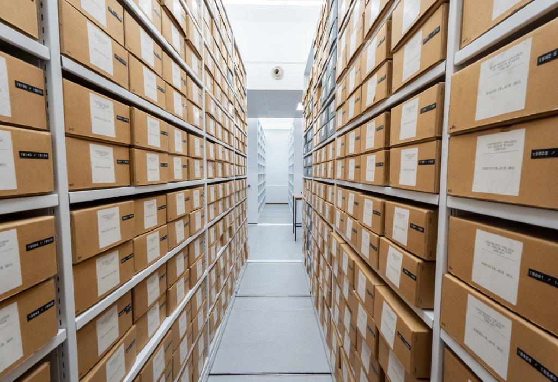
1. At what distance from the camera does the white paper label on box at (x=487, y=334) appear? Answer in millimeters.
It's about 539 mm away.
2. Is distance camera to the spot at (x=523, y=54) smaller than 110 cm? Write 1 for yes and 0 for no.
1
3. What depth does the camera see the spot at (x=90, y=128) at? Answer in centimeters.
69.6 cm.
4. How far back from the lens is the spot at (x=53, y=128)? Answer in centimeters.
Roughly 60.8 cm from the viewpoint.
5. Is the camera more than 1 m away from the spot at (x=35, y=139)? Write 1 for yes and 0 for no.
0
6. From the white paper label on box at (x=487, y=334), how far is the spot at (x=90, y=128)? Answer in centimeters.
About 92.1 cm, straight-line.
